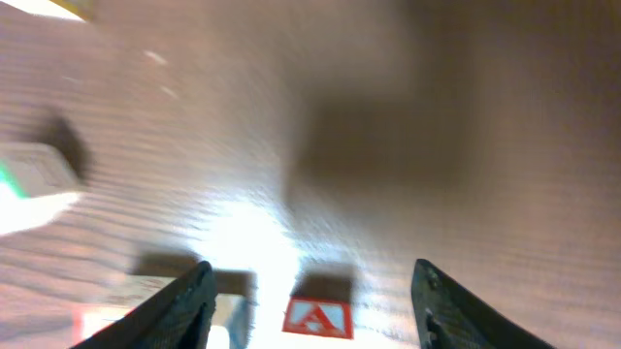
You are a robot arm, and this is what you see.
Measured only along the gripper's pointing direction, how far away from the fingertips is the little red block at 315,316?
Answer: around 2.6 centimeters
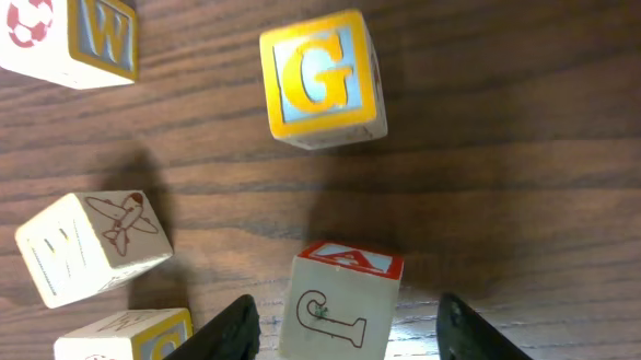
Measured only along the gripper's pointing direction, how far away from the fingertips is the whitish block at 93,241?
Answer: around 2.3 centimeters
